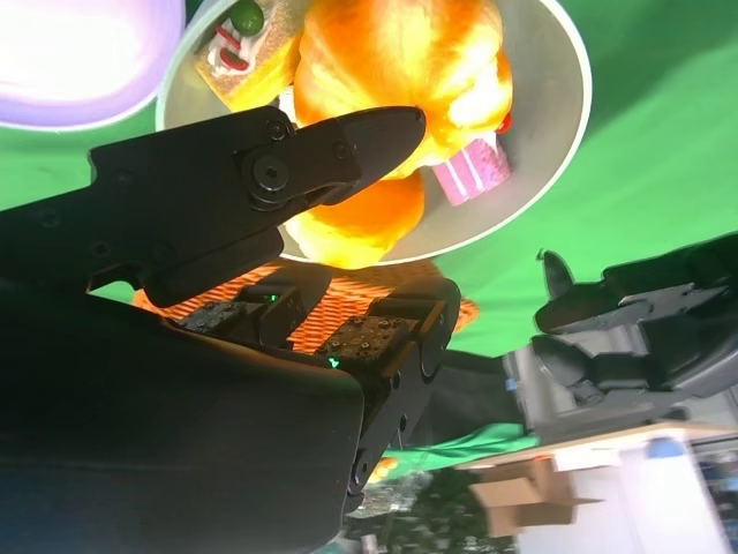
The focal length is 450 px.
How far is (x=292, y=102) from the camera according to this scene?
0.239 m

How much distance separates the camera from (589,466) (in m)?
2.006

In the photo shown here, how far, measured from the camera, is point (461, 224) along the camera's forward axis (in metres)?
0.298

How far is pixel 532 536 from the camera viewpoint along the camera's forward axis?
7.749 ft

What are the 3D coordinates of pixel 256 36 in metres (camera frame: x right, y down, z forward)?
(-0.052, -0.106, 0.196)

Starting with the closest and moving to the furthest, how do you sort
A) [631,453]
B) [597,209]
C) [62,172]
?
1. [62,172]
2. [597,209]
3. [631,453]

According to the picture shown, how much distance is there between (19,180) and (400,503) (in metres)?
1.002

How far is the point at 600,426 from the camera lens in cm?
191.4

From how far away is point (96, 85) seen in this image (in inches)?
9.59

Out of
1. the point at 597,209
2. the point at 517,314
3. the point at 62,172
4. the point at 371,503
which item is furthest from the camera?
the point at 371,503

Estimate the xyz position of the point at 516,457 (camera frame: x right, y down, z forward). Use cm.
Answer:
(65.2, 84.1, 206.3)

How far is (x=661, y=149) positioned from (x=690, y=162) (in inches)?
1.56

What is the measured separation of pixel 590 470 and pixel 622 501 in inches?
6.83

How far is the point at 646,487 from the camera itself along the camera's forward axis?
192.1 centimetres

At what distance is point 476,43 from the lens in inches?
7.20

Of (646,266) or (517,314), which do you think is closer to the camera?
(646,266)

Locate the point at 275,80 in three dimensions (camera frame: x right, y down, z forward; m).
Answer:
(-0.048, -0.094, 0.214)

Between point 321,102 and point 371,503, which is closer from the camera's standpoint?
point 321,102

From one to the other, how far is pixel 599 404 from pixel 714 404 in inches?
84.95

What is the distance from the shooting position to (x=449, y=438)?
3.684 ft

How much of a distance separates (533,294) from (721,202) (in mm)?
218

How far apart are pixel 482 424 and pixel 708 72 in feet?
3.387
